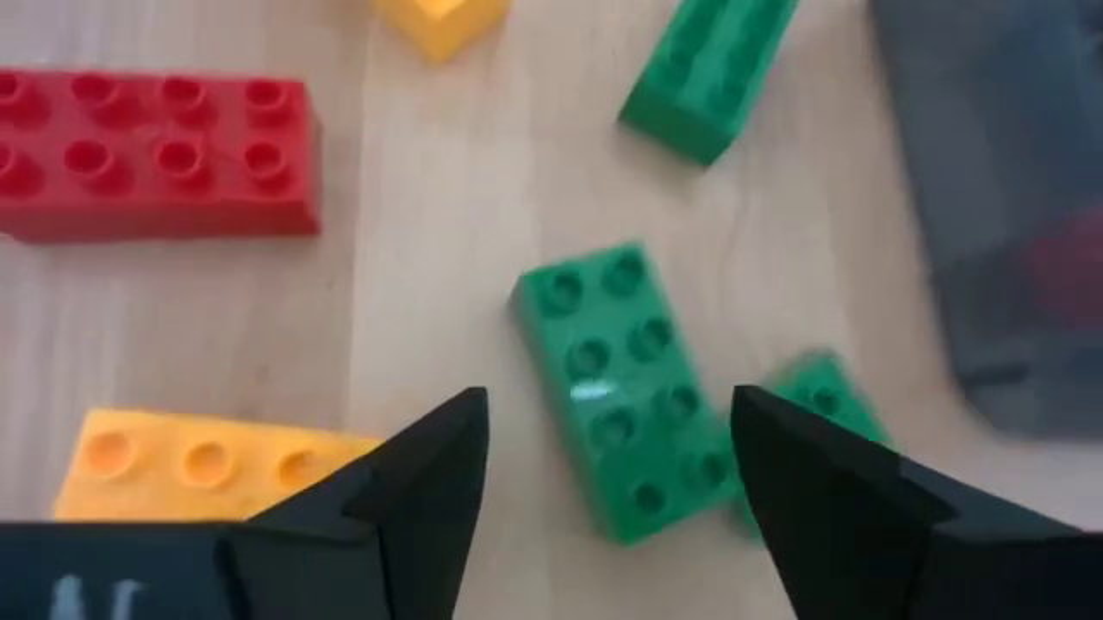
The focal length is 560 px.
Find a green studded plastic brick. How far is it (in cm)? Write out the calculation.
Pixel: (623, 388)
Edge pixels: (579, 256), (680, 520)
Size in pixels = √((680 − 579)² + (520 − 256)²) = 283 px
Real size ≈ 6.2 cm
Depth = focal length × real size / size in pixels = 560 × 6.2 / 283 = 12.3 cm
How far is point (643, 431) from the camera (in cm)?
12.1
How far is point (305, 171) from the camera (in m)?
0.123
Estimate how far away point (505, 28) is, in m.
0.166
